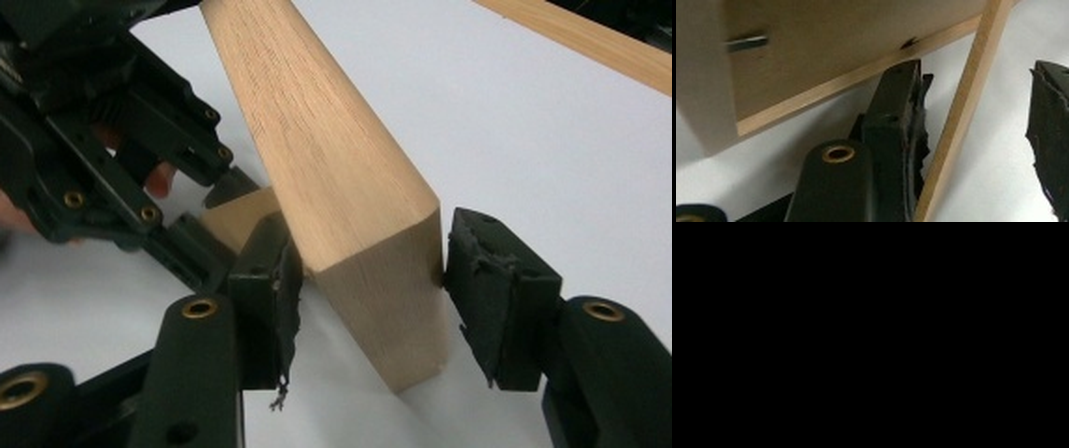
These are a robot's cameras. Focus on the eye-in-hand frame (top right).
1. Depth check: is the surface at x=824, y=147 in front of the surface at x=888, y=76 from the camera's point of view? (yes/no)
Yes
2. In this picture, how far from the camera is the surface at x=1068, y=129? [centimetres]
7.4 cm
3. How much distance separates the camera from the surface at x=895, y=53? [centimetres]
14.6 cm
4. The surface at x=886, y=9 is less than 14 cm from camera, true? (yes/no)
Yes
5. Depth of the surface at x=988, y=201 from the viewer? [centimetres]
12.7 cm
6. Tell me the distance from the viewpoint to the surface at x=870, y=62. [centimetres]
13.9 cm
